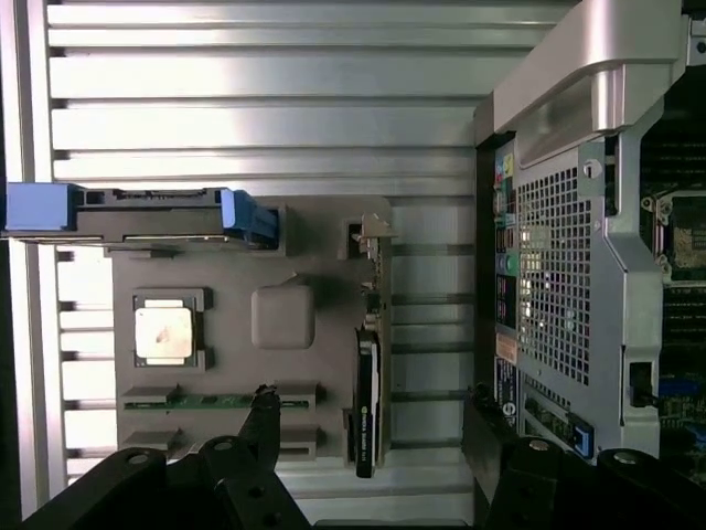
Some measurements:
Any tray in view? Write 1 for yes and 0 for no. 1
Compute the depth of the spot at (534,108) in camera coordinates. 244 millimeters
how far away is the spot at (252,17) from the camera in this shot 341 millimeters
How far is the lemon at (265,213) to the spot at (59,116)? lemon not found
